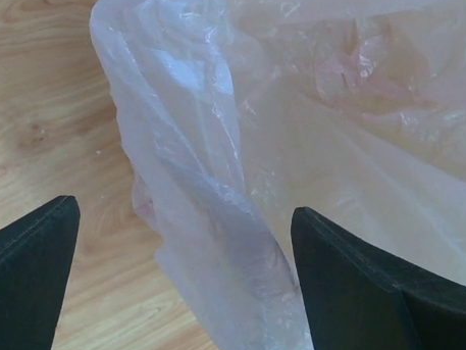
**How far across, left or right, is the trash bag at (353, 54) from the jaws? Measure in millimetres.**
Approximately 120 millimetres to the right.

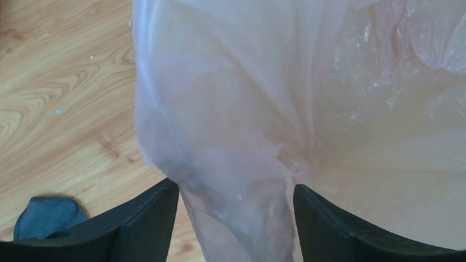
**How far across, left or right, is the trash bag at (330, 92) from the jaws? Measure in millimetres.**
Approximately 105 millimetres to the right.

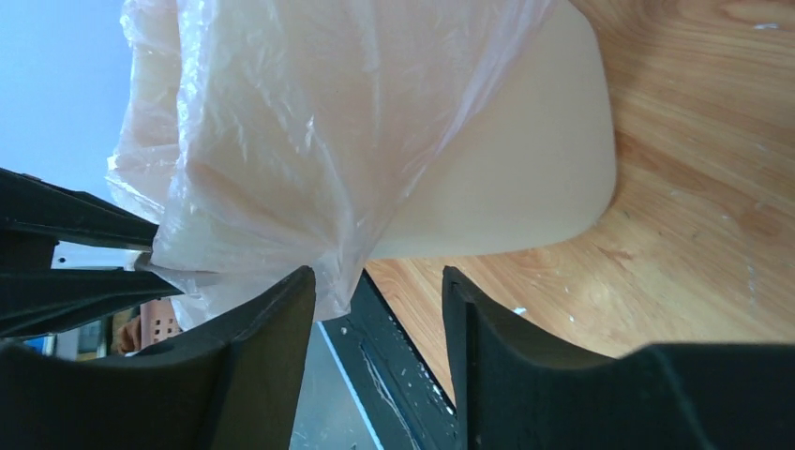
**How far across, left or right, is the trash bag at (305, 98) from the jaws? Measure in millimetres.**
Approximately 26 millimetres to the left.

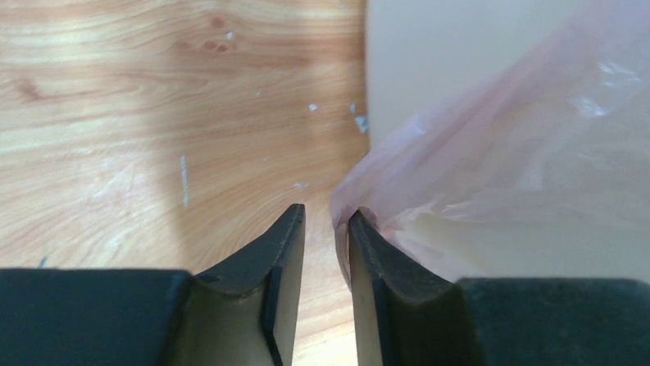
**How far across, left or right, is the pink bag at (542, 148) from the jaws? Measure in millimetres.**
Approximately 121 millimetres to the right.

